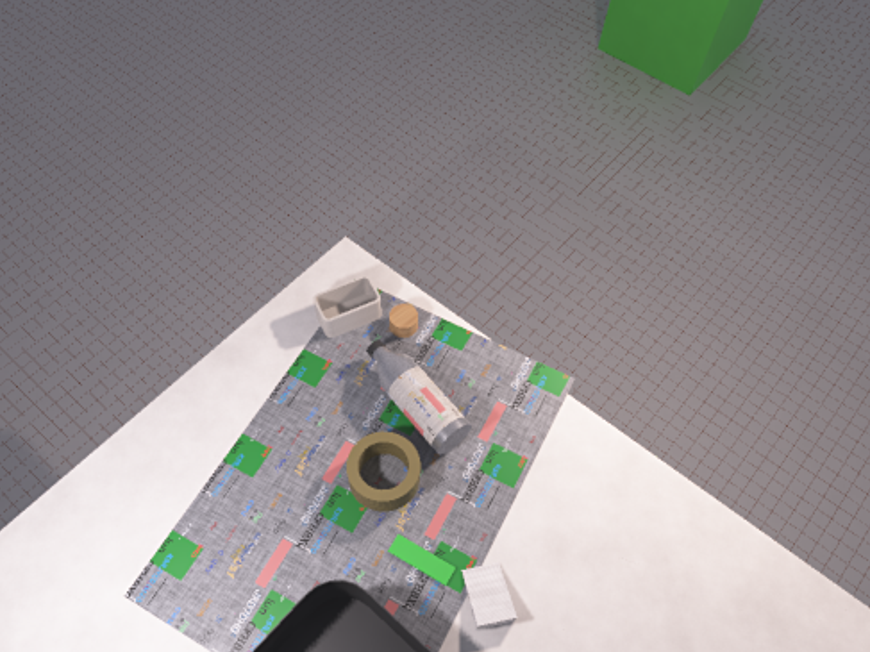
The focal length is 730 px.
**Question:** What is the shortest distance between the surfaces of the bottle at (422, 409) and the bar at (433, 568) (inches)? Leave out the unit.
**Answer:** 5

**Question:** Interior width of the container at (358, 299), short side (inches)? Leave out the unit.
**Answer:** 2

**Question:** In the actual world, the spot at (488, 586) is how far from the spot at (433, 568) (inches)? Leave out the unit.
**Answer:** 3

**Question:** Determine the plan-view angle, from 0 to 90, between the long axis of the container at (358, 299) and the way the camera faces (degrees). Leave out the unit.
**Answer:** 60

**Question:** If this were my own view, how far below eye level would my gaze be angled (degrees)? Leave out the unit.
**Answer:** 57

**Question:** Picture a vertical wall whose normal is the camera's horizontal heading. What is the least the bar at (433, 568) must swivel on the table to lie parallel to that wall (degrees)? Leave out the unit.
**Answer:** 30

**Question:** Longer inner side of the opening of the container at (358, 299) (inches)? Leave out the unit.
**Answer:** 4

